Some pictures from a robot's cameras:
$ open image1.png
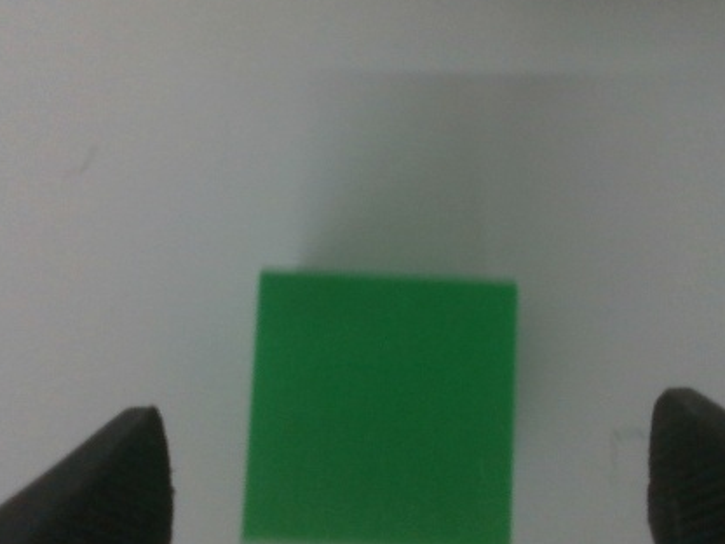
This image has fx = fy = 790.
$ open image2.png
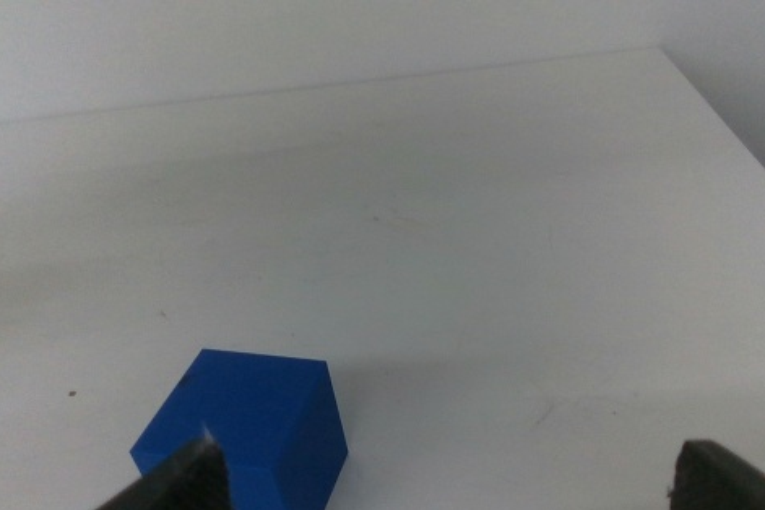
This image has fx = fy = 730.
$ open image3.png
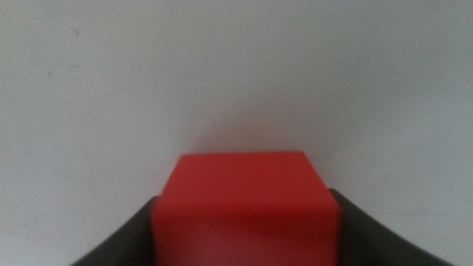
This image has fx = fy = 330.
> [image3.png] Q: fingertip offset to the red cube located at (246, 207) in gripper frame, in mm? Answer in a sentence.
It needs 2 millimetres left, 14 millimetres up and 15 millimetres back.
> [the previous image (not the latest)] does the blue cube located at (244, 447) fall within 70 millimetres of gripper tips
nope
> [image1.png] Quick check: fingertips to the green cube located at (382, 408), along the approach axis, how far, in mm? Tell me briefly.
30 millimetres more.
